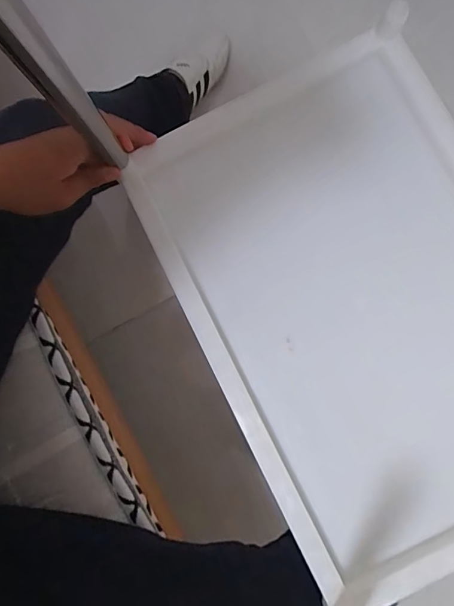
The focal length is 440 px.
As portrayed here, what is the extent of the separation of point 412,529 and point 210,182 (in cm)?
35.0

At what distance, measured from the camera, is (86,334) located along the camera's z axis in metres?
0.993

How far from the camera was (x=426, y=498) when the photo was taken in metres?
0.412

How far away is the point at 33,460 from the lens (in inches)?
18.44

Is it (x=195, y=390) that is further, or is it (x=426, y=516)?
(x=195, y=390)

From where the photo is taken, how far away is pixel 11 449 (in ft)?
1.527

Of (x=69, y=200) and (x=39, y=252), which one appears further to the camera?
(x=39, y=252)

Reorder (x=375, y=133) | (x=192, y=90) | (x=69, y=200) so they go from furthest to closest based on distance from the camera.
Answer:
(x=192, y=90), (x=375, y=133), (x=69, y=200)

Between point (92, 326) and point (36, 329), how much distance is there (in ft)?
1.725

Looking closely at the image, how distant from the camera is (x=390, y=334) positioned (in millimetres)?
426

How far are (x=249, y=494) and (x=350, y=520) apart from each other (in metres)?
0.374

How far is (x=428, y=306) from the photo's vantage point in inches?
16.47

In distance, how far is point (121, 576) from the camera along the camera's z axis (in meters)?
0.424

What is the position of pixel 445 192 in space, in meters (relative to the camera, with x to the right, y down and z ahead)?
(0.196, -0.100, 0.402)

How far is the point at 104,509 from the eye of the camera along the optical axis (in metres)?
0.478

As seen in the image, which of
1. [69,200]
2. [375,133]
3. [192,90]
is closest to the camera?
[69,200]

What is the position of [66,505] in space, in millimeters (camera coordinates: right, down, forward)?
(-166, 205, 472)

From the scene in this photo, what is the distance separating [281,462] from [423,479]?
0.122 meters

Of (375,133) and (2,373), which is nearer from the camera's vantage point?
(375,133)

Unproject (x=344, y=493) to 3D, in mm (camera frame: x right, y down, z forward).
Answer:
(103, 166, 420)

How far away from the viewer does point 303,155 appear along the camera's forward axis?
1.361 ft

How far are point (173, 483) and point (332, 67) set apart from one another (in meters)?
0.669

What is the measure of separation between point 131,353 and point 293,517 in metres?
0.511
